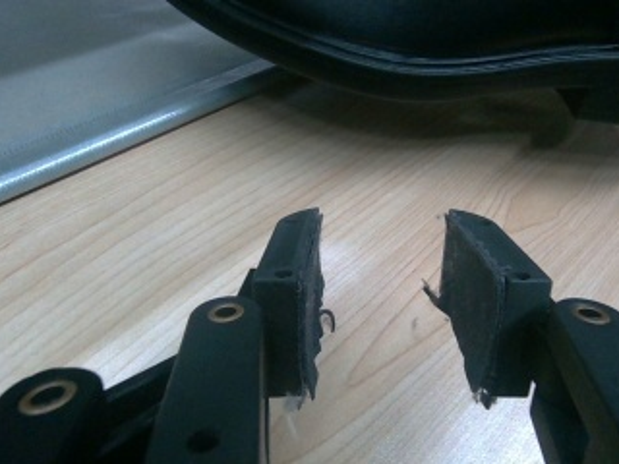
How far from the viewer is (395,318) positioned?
0.168m

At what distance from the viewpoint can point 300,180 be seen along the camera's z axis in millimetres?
209

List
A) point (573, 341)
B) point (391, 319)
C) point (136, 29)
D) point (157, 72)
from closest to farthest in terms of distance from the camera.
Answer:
1. point (573, 341)
2. point (391, 319)
3. point (157, 72)
4. point (136, 29)

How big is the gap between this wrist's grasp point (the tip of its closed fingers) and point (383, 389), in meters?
0.065

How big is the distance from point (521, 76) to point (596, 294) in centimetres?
10.5

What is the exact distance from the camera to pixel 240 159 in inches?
8.47

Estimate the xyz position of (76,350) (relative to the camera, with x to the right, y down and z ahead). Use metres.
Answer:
(-0.082, 0.042, 0.155)

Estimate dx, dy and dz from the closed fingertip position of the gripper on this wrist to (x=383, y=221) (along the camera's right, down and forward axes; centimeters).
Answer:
(1.6, -1.2, 8.6)

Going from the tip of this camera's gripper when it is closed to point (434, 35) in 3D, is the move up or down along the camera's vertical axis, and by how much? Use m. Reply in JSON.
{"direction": "up", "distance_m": 0.096}

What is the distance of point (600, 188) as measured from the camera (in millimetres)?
219

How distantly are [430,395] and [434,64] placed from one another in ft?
0.457

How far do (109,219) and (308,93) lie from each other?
13.2 centimetres

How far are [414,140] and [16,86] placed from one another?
21.5 centimetres

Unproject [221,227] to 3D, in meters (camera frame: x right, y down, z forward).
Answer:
(-0.039, -0.002, 0.190)

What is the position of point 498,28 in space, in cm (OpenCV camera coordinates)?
(8.5, -9.2, 18.2)

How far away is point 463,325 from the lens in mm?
92

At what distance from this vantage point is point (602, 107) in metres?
0.188

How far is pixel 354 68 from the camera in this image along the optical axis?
0.598ft

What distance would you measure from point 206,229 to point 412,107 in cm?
14.6

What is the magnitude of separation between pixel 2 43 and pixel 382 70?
22.2 centimetres

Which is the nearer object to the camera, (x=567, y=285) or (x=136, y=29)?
(x=567, y=285)

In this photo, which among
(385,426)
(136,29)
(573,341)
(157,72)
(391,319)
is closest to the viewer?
(573,341)

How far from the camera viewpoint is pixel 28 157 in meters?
0.200

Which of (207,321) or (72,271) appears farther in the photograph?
(72,271)

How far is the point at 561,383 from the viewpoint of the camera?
0.065 metres

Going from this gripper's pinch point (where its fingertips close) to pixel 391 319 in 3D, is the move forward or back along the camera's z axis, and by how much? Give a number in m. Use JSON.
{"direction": "forward", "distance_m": 0.056}

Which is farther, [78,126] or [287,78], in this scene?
[287,78]
